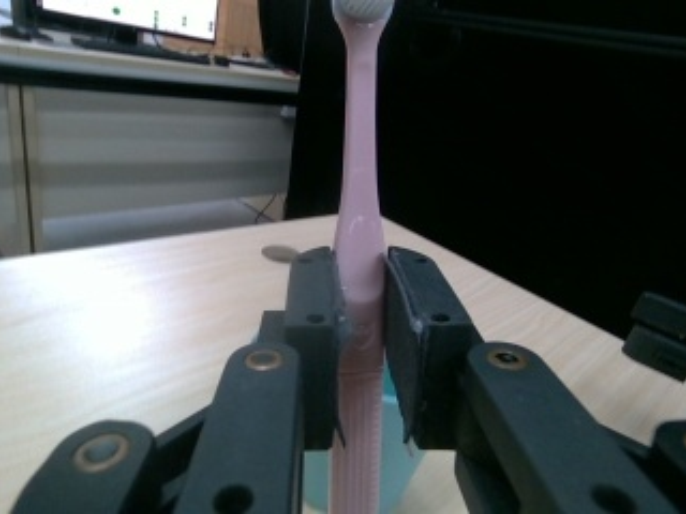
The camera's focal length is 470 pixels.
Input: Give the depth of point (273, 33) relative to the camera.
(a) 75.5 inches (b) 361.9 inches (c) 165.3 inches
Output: a
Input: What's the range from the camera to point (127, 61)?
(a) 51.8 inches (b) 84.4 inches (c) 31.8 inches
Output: a
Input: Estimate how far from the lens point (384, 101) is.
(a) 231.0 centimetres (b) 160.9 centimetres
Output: b
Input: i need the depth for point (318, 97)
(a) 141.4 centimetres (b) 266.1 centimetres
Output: a
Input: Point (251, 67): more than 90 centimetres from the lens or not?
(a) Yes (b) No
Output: a
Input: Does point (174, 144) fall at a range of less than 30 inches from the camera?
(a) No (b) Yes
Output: a
